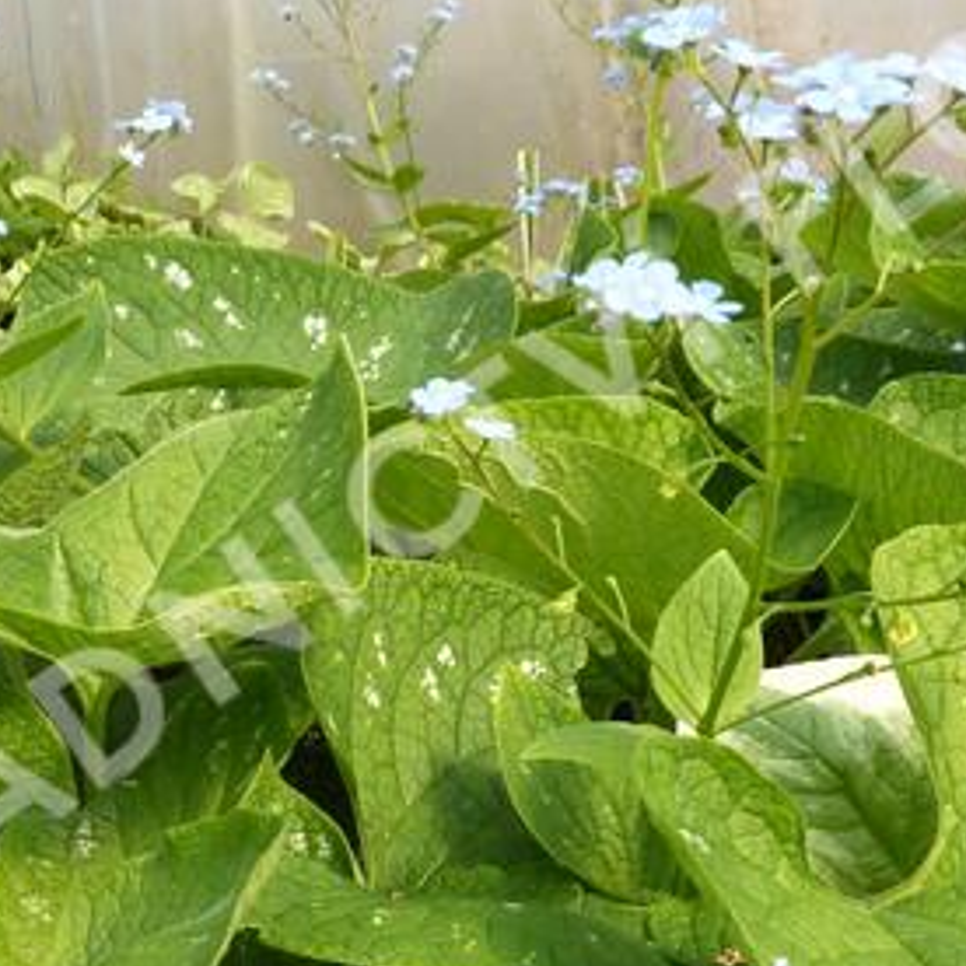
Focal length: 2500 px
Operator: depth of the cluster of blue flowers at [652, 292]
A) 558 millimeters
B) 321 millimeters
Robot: B
